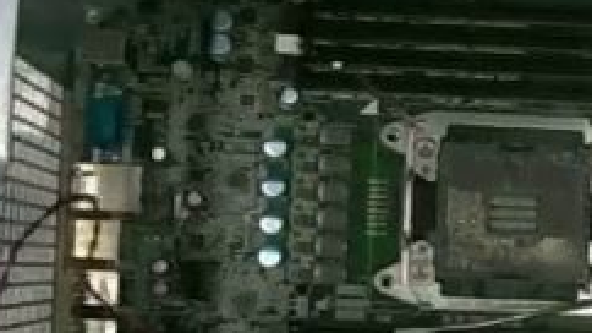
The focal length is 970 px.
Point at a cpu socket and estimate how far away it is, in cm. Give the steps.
Position in the image: (522, 206)
Edges: (510, 116), (510, 309)
Size in pixels = 309 - 116 = 193 px
Real size ≈ 7.4 cm
Distance from the camera = focal length × real size / size in pixels = 970 × 7.4 / 193 = 37.2 cm
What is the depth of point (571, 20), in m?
0.38
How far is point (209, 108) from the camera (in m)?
0.37
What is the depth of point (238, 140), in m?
0.37
